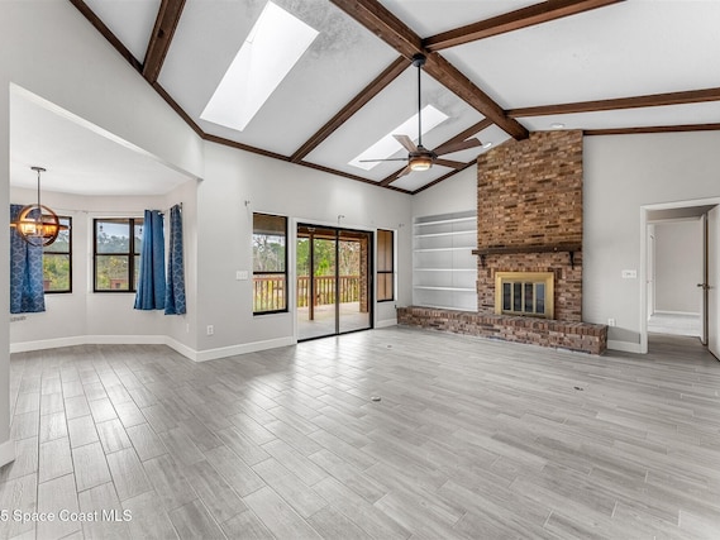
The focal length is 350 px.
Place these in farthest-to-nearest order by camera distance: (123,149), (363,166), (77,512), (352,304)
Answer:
1. (352,304)
2. (363,166)
3. (123,149)
4. (77,512)

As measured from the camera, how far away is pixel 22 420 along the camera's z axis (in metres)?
3.11

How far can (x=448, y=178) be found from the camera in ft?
25.3

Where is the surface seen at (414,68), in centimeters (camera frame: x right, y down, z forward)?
(64, -237, 416)

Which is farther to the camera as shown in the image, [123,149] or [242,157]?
[242,157]

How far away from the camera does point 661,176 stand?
5.11 m

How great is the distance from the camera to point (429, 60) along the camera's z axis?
12.5 feet

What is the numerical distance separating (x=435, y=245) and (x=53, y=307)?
725 centimetres

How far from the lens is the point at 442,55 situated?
3.92 m

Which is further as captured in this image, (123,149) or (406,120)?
(406,120)

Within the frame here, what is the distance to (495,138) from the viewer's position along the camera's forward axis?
20.9 ft

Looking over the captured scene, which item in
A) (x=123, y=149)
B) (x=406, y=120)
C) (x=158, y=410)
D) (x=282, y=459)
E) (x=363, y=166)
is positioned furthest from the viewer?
(x=363, y=166)

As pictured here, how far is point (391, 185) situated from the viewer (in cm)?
776

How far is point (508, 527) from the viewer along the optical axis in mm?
1770

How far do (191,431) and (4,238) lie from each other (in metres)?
1.90

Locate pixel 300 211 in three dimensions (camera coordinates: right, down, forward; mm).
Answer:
(-1031, -1012, 6179)

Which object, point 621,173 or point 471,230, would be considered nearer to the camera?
point 621,173

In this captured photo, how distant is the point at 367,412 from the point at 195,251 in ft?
11.1

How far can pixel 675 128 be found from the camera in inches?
194

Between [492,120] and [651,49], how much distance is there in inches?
83.6

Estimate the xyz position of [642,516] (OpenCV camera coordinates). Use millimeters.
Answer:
(1485, 1298, 1830)

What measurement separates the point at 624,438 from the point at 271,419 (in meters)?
2.82

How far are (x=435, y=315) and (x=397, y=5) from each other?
540cm
